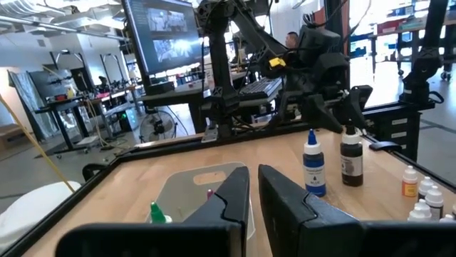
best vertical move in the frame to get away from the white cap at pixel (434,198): up
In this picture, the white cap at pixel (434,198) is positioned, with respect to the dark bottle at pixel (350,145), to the right.
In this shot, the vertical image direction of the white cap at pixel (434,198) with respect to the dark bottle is down.
